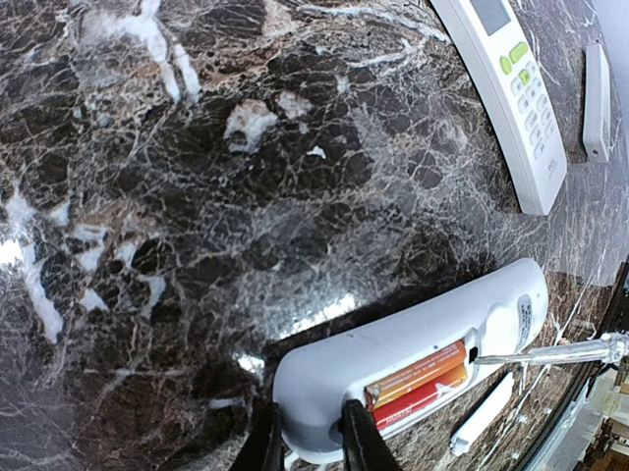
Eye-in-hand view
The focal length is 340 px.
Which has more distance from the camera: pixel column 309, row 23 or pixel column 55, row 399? pixel column 309, row 23
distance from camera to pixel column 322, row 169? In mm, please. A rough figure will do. around 101 millimeters
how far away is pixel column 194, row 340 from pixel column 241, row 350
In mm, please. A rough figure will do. around 15 millimeters
